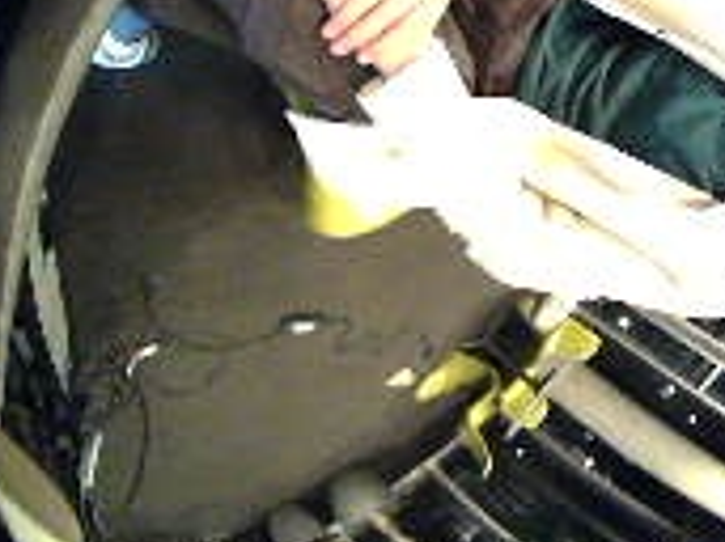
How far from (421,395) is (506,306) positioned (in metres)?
1.021

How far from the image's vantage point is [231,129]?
2.568 ft

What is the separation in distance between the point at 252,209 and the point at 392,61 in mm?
793

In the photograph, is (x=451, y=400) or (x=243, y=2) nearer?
(x=243, y=2)

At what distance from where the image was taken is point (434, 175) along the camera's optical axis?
301 mm

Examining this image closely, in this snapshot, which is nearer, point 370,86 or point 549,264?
point 370,86

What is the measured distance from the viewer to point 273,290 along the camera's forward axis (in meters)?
1.175

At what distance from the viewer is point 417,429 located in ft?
10.083

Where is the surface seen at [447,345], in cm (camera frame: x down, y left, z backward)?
(54.6, -57.7, -225.9)

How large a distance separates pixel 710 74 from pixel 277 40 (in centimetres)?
47.0

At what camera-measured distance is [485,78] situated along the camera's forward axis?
0.975 ft

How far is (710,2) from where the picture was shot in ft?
0.372

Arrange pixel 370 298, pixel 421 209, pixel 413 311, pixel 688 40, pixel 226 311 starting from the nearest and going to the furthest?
pixel 688 40 → pixel 226 311 → pixel 421 209 → pixel 370 298 → pixel 413 311

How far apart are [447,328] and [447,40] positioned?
6.524 ft

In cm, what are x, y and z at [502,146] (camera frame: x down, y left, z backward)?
(-12.8, -13.8, -28.7)

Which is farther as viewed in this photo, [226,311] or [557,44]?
[226,311]

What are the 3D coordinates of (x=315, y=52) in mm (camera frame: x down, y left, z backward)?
(-183, 54, -246)

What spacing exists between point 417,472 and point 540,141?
384.2cm

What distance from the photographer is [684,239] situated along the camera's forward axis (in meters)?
0.228

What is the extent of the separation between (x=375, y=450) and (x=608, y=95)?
3.101m

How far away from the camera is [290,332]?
1331mm

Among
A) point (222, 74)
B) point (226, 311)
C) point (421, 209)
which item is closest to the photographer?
point (222, 74)

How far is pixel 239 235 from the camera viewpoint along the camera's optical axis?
984mm
